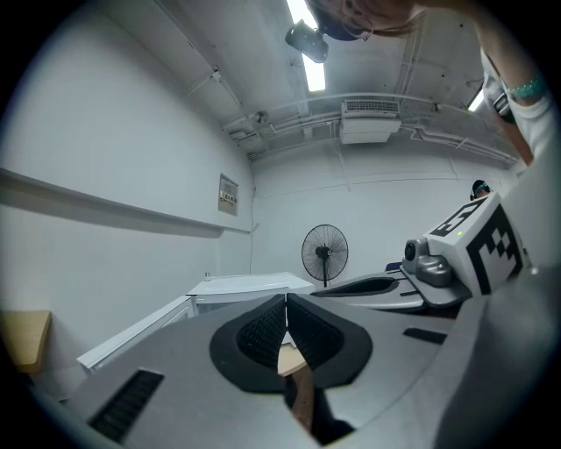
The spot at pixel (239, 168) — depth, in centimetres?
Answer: It's about 217.7 cm away.
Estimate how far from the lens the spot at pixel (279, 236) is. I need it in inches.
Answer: The spot at pixel (279, 236) sits about 88.2 in away.
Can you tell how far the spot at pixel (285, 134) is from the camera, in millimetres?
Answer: About 2137 mm from the camera.
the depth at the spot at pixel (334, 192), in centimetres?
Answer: Maybe 209.9 cm.
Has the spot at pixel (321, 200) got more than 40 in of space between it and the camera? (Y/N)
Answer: Y
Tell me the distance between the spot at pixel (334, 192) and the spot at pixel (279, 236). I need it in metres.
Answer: 1.194 m or so.
